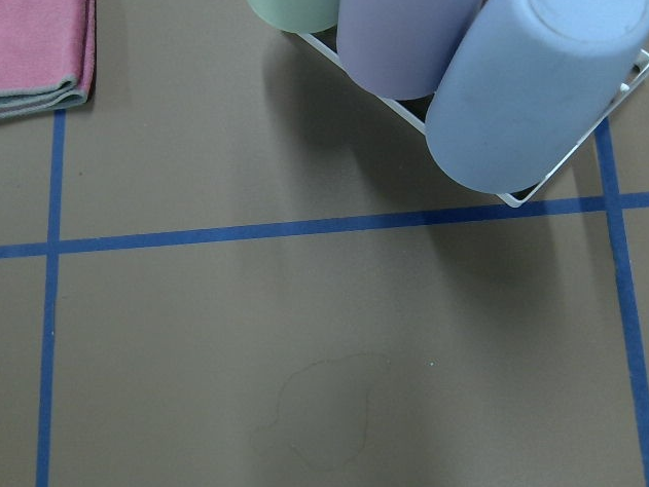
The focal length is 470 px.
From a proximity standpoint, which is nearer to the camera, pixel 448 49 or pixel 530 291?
pixel 448 49

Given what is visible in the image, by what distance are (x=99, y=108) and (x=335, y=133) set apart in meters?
0.191

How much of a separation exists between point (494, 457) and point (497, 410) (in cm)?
2.9

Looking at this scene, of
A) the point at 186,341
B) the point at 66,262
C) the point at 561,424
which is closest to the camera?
the point at 561,424

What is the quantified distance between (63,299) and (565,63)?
0.355 meters

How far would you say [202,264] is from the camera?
34.5cm

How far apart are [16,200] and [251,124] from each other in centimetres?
19.7

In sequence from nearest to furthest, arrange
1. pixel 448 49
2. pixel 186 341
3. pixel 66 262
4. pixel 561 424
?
pixel 448 49, pixel 561 424, pixel 186 341, pixel 66 262

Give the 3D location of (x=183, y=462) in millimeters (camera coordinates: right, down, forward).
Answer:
(-97, 151, 326)

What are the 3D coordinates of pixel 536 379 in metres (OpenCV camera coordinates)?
(0.135, 0.087, 0.302)

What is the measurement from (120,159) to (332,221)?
17.3cm

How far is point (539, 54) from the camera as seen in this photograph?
17.2cm

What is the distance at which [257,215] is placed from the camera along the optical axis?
13.54 inches

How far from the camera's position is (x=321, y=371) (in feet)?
1.056

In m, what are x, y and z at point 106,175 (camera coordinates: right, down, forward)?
(-0.168, -0.053, 0.366)

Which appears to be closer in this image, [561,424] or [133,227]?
[561,424]

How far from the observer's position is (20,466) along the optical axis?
1.121 feet

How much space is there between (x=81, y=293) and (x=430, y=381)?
0.260 meters

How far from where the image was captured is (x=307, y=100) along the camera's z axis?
352 millimetres

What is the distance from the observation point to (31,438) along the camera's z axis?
1.128 feet

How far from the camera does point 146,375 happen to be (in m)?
0.339

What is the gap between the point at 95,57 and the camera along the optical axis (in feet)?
1.261
